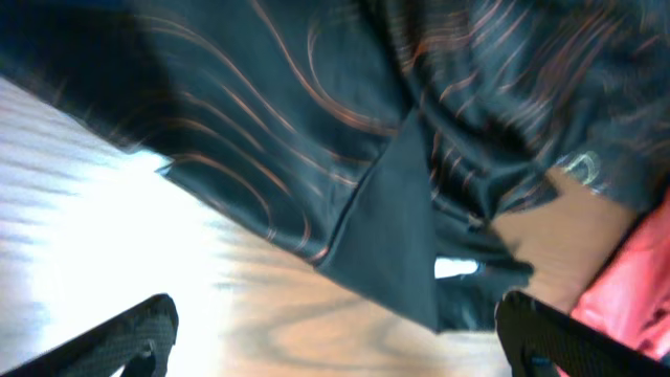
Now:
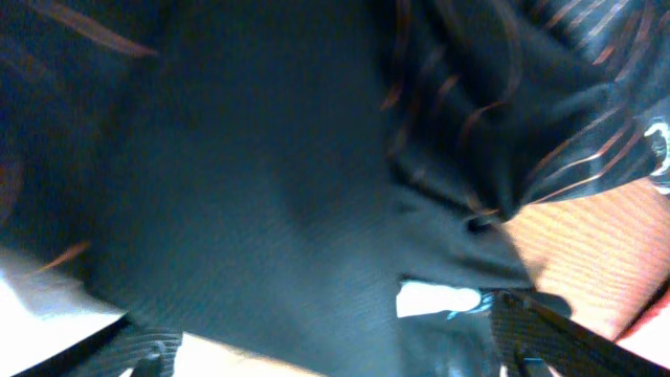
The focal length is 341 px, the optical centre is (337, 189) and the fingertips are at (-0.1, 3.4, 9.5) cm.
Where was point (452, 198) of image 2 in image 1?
[461, 215]
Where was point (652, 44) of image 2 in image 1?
[562, 131]
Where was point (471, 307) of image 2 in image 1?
[473, 271]
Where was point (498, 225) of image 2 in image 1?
[485, 226]
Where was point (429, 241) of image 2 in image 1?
[450, 236]
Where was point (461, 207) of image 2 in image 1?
[465, 219]
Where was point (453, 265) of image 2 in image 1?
[463, 248]
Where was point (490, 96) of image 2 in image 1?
[474, 166]
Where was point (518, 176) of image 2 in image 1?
[492, 203]
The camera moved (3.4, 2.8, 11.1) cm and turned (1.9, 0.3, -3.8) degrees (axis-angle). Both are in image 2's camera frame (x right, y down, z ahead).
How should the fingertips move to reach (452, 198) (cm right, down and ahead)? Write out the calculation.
Match in image 1: (461, 215)
Lens distortion: small
With the camera's turn undone = (461, 215) rotated by (-1.9, -0.3, 3.8) degrees = (457, 234)
Disparity in y = 234 − 198 = 36 px
Pixels from centre = 234 − 189 = 45 px
Depth = (focal length × move down − pixels from centre × move ahead) / disparity = (341 × 2.8 − 45 × 11.1) / 36 = (954.8 − 499.5) / 36 = 455.3 / 36 = 12.6 cm
Right of the camera = (x − centre x) × depth / focal length = (452 − 337) × 12.6 / 341 = 4.2 cm
Down from the camera = (y − centre y) × depth / focal length = (198 − 189) × 12.6 / 341 = 0.3 cm
Offset = (right, down, depth) − fingertips = (4.2, 0.3, 12.6) − (-0.1, 3.4, 9.5) = (4.3, -3.1, 3.1) cm
Is that point where the fingertips would close? no
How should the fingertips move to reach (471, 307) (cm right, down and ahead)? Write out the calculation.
Match in image 1: (473, 271)
Lens distortion: small, but there's too little parallax to triangulate reliably
Estimated depth ≈ 16.4 cm
Right of the camera = (x − centre x) × depth / focal length = (471 − 337) × 16.4 / 341 = 6.4 cm
Down from the camera = (y − centre y) × depth / focal length = (307 − 189) × 16.4 / 341 = 5.7 cm
Offset = (right, down, depth) − fingertips = (6.4, 5.7, 16.4) − (-0.1, 3.4, 9.5) = (6.5, 2.3, 6.9) cm
Is that point where the fingertips would close? no
